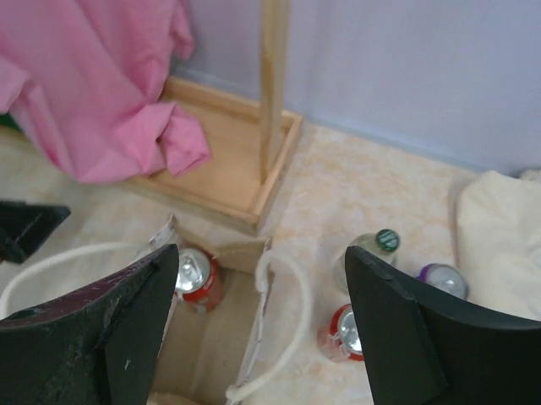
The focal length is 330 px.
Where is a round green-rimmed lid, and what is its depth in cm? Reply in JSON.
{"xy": [387, 240], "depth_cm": 36.9}
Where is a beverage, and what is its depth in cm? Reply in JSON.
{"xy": [444, 278], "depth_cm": 40.6}
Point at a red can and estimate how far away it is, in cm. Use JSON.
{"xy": [198, 287], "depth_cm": 38.8}
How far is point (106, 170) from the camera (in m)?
0.500
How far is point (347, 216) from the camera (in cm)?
57.0
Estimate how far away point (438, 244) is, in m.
0.551
